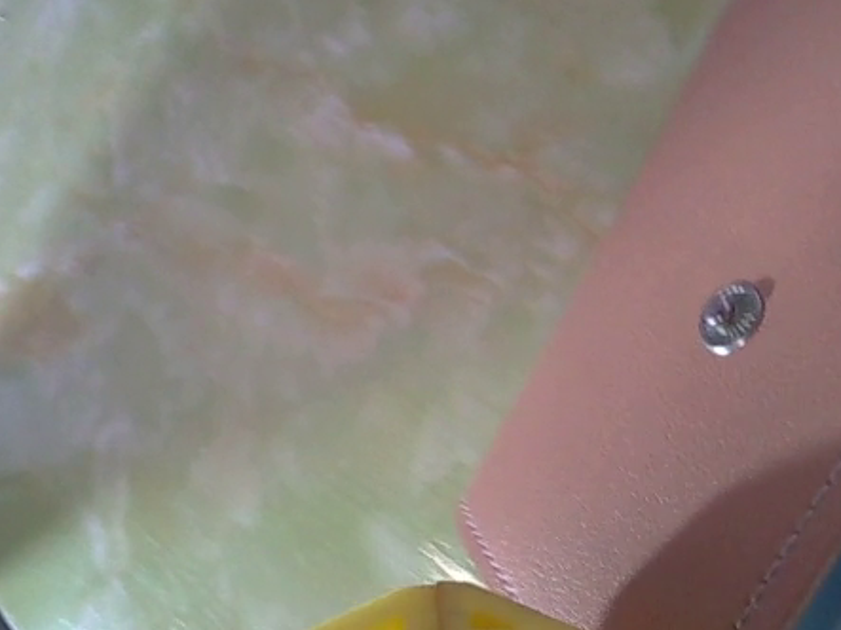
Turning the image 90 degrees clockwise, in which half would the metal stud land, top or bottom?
Bottom
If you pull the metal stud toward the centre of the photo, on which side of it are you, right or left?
Left
